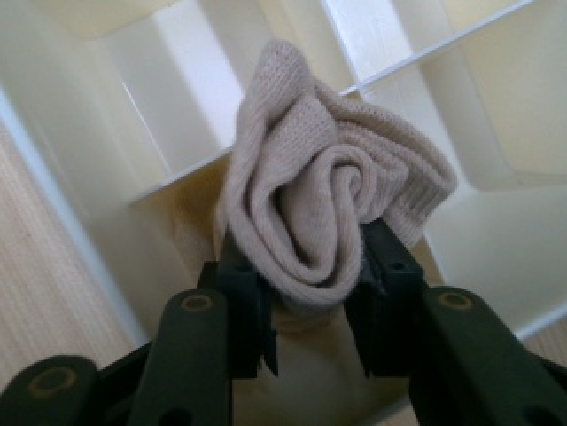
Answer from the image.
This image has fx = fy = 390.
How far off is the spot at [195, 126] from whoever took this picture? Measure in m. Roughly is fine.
About 0.14 meters.

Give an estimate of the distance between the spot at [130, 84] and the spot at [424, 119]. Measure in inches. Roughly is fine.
Estimated: 4 inches.

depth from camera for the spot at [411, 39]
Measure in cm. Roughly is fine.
About 15 centimeters.

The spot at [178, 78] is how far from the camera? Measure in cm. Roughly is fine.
13 centimeters from the camera.

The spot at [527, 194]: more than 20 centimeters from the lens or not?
No

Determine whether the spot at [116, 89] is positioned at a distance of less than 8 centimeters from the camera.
No

